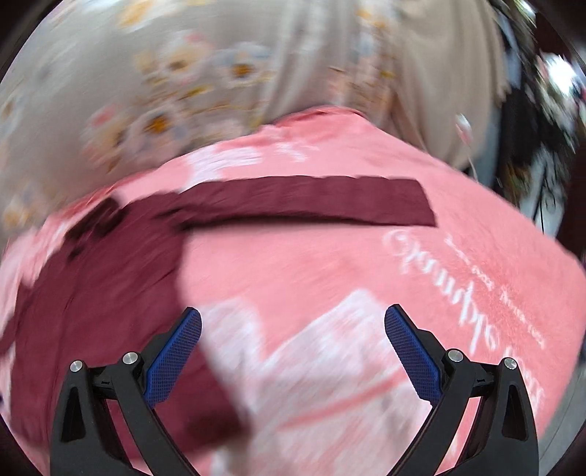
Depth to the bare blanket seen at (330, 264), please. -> approx. 0.235 meters
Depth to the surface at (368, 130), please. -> approx. 0.607 meters
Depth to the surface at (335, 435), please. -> approx. 0.112 meters
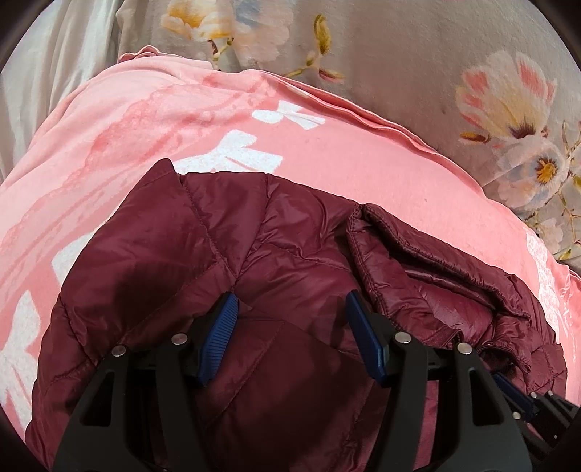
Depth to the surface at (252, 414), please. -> approx. 0.078 meters
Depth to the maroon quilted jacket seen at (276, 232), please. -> approx. 0.147 meters
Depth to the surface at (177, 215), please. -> approx. 0.106 meters
